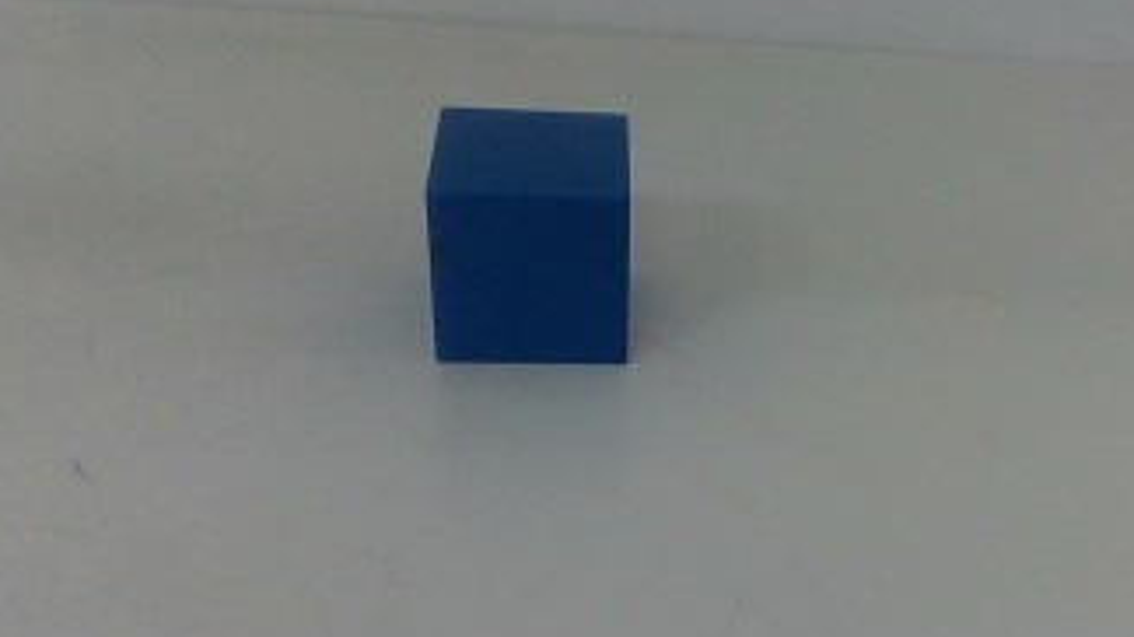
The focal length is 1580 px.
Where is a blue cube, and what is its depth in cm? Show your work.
Pixel: (533, 166)
Edges: (432, 236), (628, 236)
Apparent size = 628 - 432 = 196 px
Physical size ≈ 5.0 cm
Distance = focal length · physical size / apparent size = 1580 · 5.0 / 196 = 40.3 cm
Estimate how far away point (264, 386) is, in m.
0.411
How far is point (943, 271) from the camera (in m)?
0.501
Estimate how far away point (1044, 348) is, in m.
0.464
